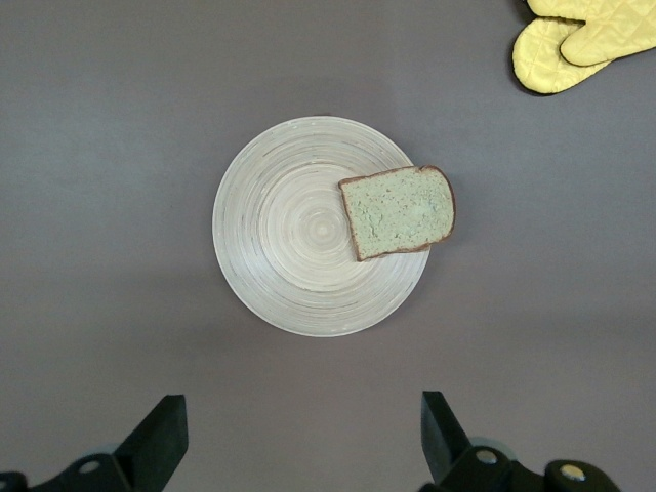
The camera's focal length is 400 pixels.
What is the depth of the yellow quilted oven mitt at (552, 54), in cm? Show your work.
True size ≈ 9.8 cm
Opposite edges: (531, 24), (573, 84)
Size in the image = √((573 − 531)² + (84 − 24)²) = 73 px
Distance = focal length × true size ÷ size in the image = 400 × 9.8 ÷ 73 = 53.7 cm
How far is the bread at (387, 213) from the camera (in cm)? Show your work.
True size ≈ 14.0 cm
Opposite edges: (349, 221), (453, 200)
Size in the image = √((453 − 349)² + (221 − 200)²) = 106 px
Distance = focal length × true size ÷ size in the image = 400 × 14.0 ÷ 106 = 52.8 cm
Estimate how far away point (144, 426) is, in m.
0.124
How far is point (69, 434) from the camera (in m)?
0.632
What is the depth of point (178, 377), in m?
0.615
